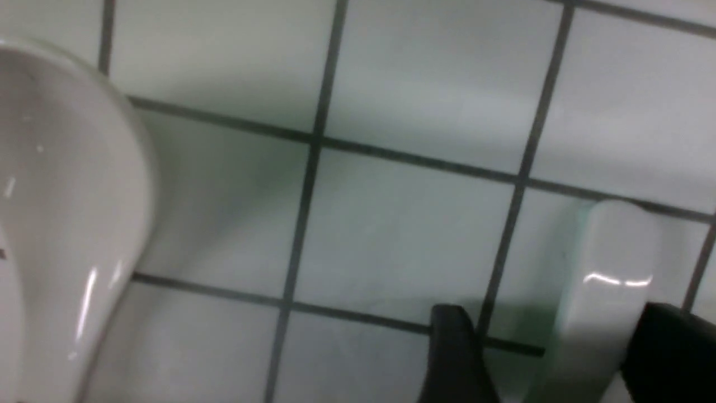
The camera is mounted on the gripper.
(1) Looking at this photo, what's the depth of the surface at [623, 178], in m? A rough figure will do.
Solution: about 0.13 m
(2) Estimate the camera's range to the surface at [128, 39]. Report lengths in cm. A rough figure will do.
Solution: about 12 cm
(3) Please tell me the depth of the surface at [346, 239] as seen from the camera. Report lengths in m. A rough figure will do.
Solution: about 0.13 m
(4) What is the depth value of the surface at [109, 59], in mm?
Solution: about 119 mm
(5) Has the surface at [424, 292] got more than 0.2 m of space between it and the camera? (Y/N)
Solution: N
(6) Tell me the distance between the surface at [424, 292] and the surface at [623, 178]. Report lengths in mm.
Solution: about 57 mm
